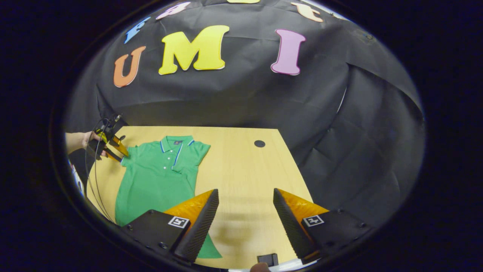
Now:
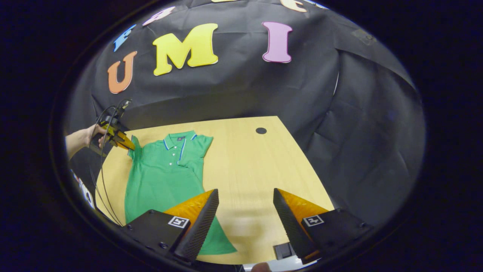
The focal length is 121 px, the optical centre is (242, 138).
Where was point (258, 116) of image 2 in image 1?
[258, 128]
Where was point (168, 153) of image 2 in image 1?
[163, 156]
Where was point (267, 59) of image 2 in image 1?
[275, 69]
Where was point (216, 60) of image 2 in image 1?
[222, 66]
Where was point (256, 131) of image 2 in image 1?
[255, 143]
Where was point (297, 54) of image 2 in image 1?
[306, 67]
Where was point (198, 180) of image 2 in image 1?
[190, 188]
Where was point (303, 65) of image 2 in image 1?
[310, 79]
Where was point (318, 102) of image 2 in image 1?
[321, 118]
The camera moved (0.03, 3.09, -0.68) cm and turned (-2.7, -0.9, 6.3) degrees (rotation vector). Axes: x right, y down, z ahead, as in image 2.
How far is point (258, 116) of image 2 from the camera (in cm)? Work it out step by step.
Match in image 1: (258, 128)
Lens distortion: small
With the camera's turn undone = (258, 128) rotated by (2.7, 0.9, -6.3) degrees = (259, 120)
Parallax in y = 120 − 116 = 4 px, too small to triangulate
Depth by eye ≈ 71.4 cm
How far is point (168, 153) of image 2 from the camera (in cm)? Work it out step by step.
Match in image 1: (163, 156)
Lens distortion: too large to triangulate
Depth by eye ≈ 46.0 cm
